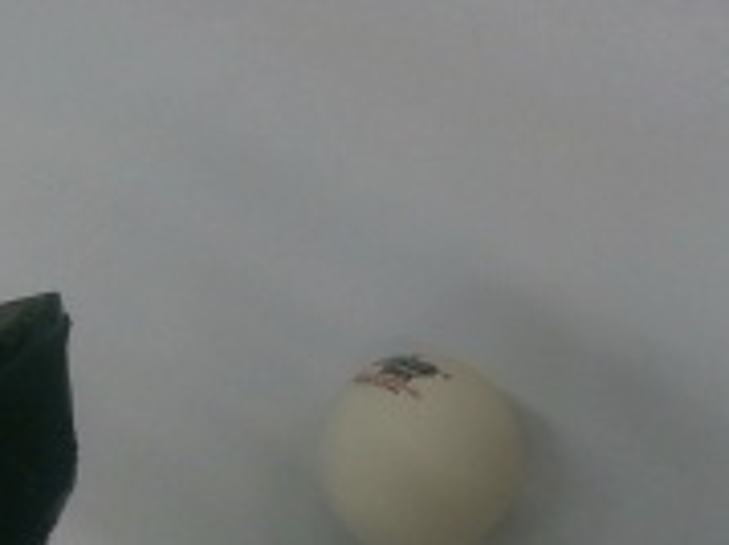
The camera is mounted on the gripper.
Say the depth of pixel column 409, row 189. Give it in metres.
Approximately 0.234 m.
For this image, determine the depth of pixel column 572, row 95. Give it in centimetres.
The camera is 24.9 cm from pixel column 572, row 95.
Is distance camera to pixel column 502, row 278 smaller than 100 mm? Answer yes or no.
No.
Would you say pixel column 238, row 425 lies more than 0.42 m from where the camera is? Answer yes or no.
No.
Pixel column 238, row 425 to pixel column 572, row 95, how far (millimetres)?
130 mm or so.
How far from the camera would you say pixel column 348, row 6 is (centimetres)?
Roughly 26.5 cm.
